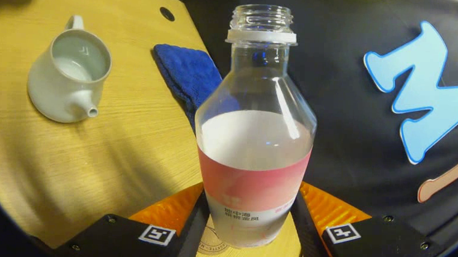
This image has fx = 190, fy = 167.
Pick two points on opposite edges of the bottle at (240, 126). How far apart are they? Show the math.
True span ~ 5.4 cm
Edges: (196, 133), (315, 117)
Apparent span = sqrt((315 - 196)**2 + (133 - 117)**2) = 120 px
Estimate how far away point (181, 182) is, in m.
0.212
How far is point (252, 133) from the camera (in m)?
0.072
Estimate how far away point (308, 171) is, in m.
0.469
